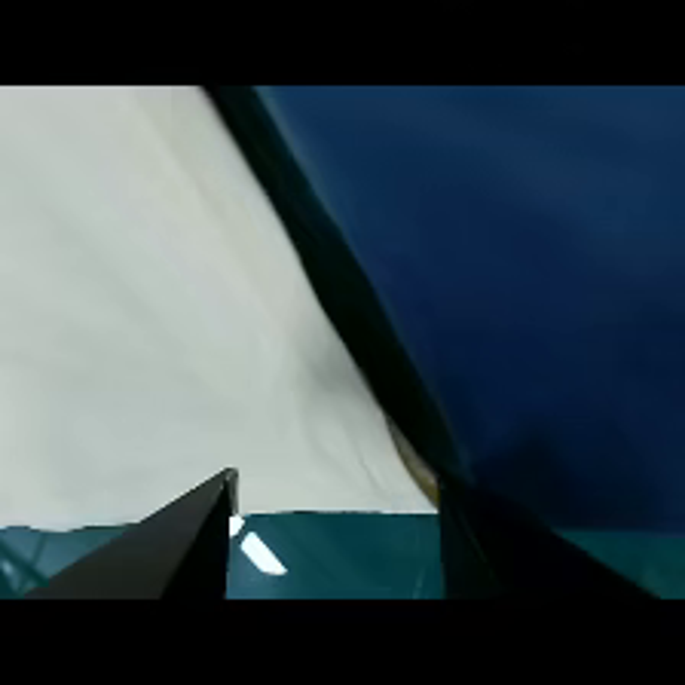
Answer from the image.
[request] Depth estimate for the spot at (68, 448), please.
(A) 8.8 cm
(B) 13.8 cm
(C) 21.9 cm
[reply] (C) 21.9 cm
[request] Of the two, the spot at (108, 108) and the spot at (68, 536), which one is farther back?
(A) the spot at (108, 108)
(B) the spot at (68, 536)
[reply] (B) the spot at (68, 536)
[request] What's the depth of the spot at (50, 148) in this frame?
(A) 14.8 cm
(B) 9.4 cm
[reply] (A) 14.8 cm
